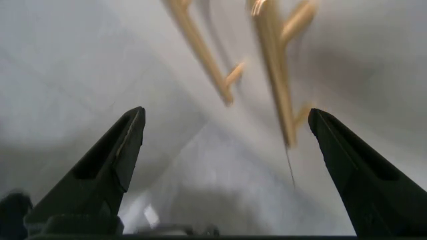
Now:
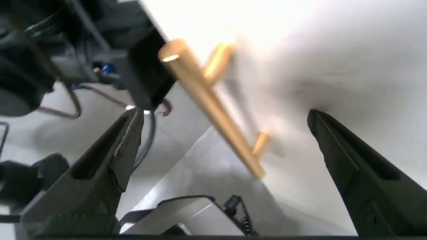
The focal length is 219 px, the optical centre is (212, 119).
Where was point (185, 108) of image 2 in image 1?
[170, 120]
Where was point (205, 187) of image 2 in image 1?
[191, 198]
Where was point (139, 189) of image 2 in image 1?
[123, 200]
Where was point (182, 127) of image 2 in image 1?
[167, 138]
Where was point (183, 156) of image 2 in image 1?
[169, 166]
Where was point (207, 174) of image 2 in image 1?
[194, 185]
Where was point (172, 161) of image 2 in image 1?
[157, 171]
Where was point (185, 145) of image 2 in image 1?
[171, 155]
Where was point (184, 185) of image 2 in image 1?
[170, 195]
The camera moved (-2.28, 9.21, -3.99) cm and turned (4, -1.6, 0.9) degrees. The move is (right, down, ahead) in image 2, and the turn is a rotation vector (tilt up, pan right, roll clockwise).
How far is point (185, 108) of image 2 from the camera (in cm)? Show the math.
Same point in image 1: (170, 120)
Lens distortion: small
Corrected for the turn = (170, 120) rotated by (-4, 1.6, -0.9) degrees = (176, 136)
Parallax in y = 136 − 108 = 28 px
Pixels from centre = 136 − 119 = 17 px
Depth = (focal length × move down − pixels from centre × move ahead) / parallax = (219 × 9.21 − 17 × (-3.99)) / 28 = (2016.99 − (-67.83)) / 28 = 2084.82 / 28 = 74.5 cm
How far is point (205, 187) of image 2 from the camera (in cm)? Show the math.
Same point in image 1: (191, 198)
Lens distortion: small
Corrected for the turn = (191, 198) rotated by (-4, 1.6, -0.9) degrees = (198, 216)
Parallax in y = 216 − 187 = 29 px
Pixels from centre = 216 − 119 = 97 px
Depth = (focal length × move down − pixels from centre × move ahead) / parallax = (219 × 9.21 − 97 × (-3.99)) / 29 = (2016.99 − (-387.03)) / 29 = 2404.02 / 29 = 82.9 cm
